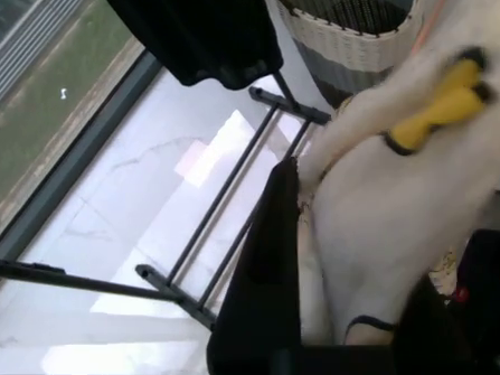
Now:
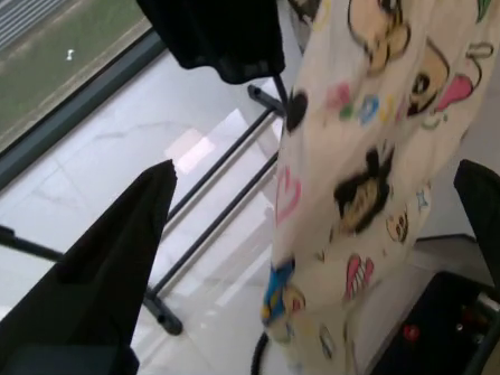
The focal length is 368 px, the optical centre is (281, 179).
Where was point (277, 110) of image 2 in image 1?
[283, 105]
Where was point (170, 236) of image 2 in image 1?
[204, 248]
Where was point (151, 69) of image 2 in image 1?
[151, 92]
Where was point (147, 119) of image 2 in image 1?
[156, 139]
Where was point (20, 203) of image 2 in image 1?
[56, 243]
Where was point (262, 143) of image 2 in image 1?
[272, 142]
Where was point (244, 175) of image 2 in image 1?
[262, 174]
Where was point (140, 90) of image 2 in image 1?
[143, 112]
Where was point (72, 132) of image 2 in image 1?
[88, 167]
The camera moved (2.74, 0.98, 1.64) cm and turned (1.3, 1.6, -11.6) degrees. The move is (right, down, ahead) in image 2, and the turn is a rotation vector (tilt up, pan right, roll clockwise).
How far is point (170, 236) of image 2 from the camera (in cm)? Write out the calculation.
Same point in image 1: (204, 248)
Lens distortion: small
Without the rotation = (204, 248) rotated by (-1.3, -1.6, 11.6) degrees = (180, 239)
Shift in x = 180 - 170 = 10 px
Pixels from centre = 180 - 281 = -101 px
Depth = (focal length * move right - pixels from centre * move ahead) / shift = (368 * 2.74 - (-101) * 1.64) / 10 = (1008.32 - (-165.64)) / 10 = 1173.96 / 10 = 117.4 cm
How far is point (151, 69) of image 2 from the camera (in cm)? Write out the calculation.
Same point in image 1: (151, 92)
Lens distortion: small
Without the rotation = (151, 92) rotated by (-1.3, -1.6, 11.6) degrees = (160, 74)
Shift in x = 160 - 151 = 9 px, too small to triangulate
Depth ≈ 150.5 cm
